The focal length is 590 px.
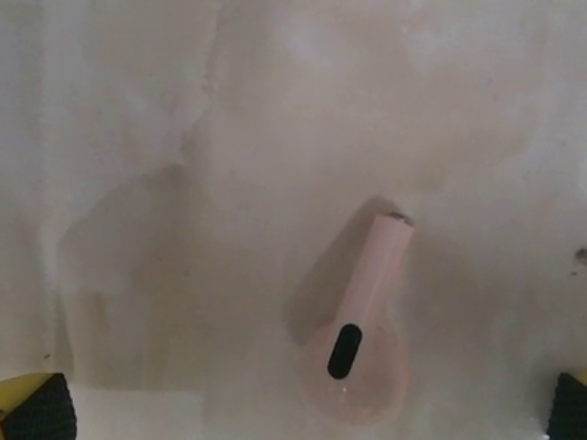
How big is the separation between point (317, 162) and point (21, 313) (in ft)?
0.187

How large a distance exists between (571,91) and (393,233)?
0.032 meters

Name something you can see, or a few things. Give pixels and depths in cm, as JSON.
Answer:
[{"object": "pale pink earbud", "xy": [359, 332], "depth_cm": 8.6}]

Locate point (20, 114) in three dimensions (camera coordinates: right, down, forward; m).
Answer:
(-0.042, -0.016, 0.090)

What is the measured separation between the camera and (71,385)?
103mm

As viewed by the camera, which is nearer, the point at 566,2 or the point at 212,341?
the point at 566,2

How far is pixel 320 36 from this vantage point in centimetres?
8.1

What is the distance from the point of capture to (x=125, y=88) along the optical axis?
87mm

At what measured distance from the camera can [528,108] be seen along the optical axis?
0.080 metres

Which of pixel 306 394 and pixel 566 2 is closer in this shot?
pixel 566 2

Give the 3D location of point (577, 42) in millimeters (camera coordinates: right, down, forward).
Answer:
(39, -24, 77)

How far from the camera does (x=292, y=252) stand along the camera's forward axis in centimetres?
9.1

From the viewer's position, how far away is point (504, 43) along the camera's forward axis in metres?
0.078

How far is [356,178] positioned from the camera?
8.6cm

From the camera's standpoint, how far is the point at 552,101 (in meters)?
0.079

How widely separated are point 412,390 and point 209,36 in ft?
0.209
